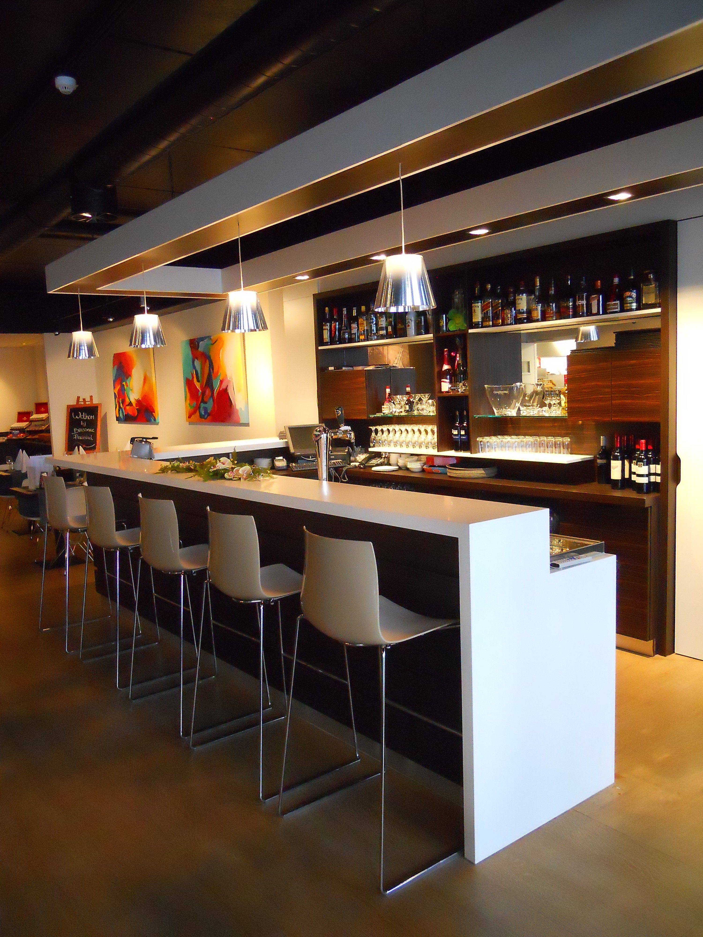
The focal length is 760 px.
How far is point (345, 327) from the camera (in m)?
6.464
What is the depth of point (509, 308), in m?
5.045
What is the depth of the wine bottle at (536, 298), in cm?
490.9
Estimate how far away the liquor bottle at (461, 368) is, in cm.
541.2
